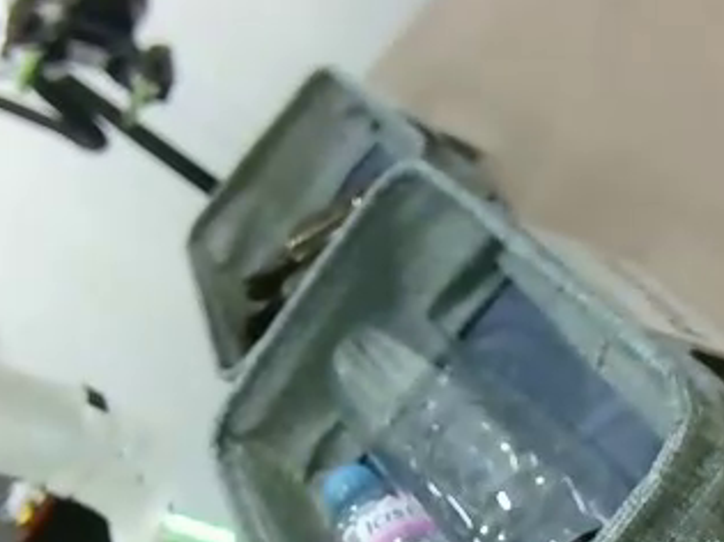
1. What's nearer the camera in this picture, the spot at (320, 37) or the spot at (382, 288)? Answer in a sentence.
Comparing the spot at (320, 37) and the spot at (382, 288), the smaller distance from the camera belongs to the spot at (382, 288).
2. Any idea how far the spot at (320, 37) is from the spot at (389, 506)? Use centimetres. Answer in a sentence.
The straight-line distance between the spot at (320, 37) and the spot at (389, 506) is 98.3cm.
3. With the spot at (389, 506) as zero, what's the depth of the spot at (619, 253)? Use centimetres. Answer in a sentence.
Measured from the camera, the spot at (619, 253) sits behind the spot at (389, 506) by 6.2cm.
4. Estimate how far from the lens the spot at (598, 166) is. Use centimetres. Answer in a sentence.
The range from the camera to the spot at (598, 166) is 53.0cm.
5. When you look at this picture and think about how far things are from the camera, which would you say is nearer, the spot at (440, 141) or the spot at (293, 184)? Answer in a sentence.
Between the spot at (440, 141) and the spot at (293, 184), the one closer to the camera is the spot at (440, 141).
